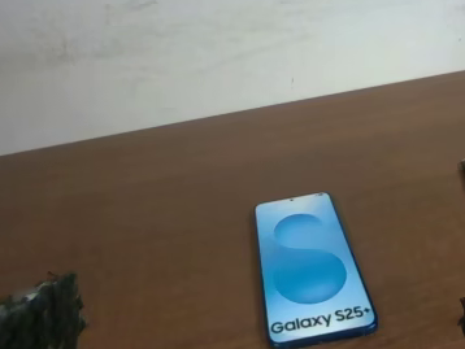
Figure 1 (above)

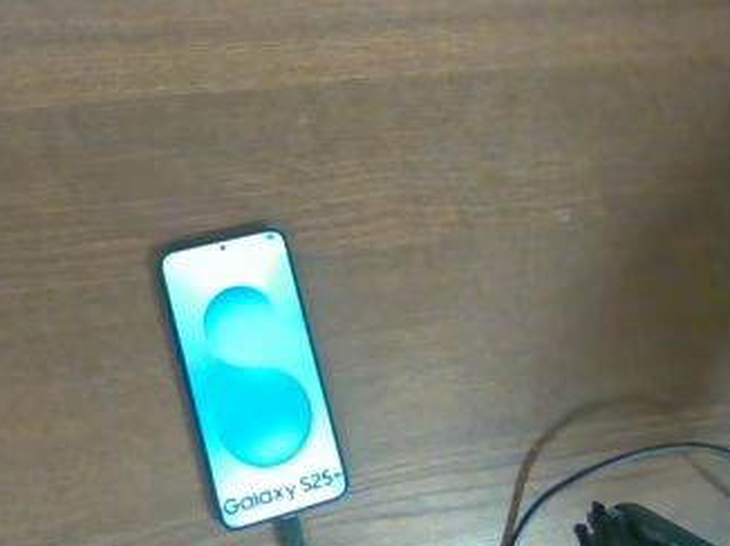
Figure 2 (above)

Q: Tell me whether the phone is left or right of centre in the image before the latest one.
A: right
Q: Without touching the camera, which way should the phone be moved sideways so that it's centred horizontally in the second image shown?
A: right
